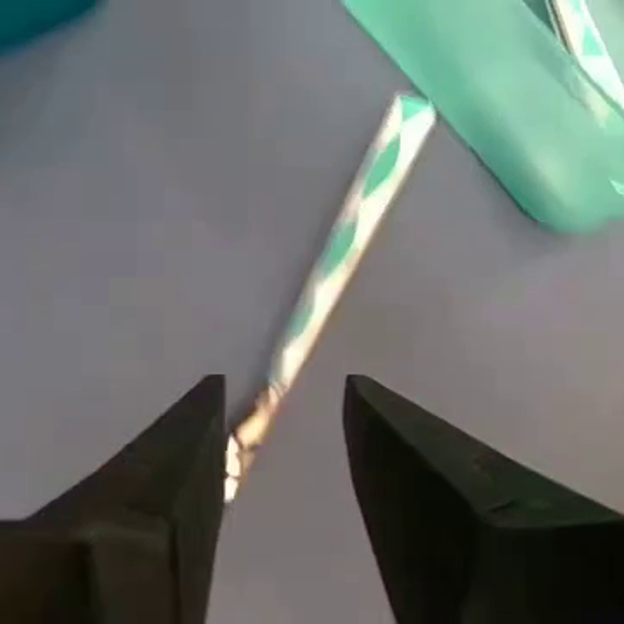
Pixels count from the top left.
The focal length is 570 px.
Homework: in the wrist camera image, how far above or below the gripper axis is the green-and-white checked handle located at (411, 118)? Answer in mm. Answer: 48 up
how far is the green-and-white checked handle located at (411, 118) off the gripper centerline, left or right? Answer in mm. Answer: 55 right
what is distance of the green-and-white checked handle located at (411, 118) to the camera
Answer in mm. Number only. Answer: 222
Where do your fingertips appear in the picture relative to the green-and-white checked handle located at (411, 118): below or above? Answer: below
